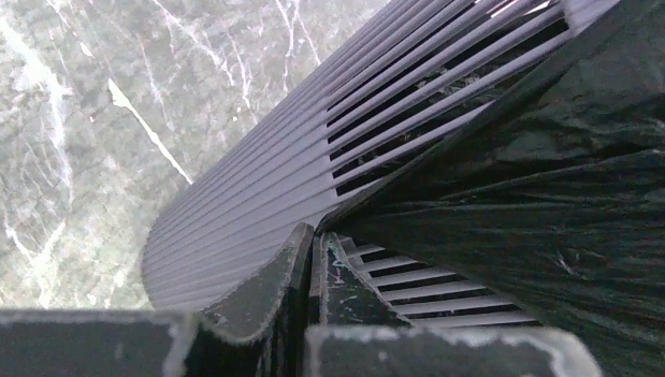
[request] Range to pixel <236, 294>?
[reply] 9.0cm
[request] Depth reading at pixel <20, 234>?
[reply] 25.8cm
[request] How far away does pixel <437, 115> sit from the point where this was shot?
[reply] 15.2cm
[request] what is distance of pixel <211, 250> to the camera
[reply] 24.2cm
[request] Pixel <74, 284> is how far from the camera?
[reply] 26.9cm
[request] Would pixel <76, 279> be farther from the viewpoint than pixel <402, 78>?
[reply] yes
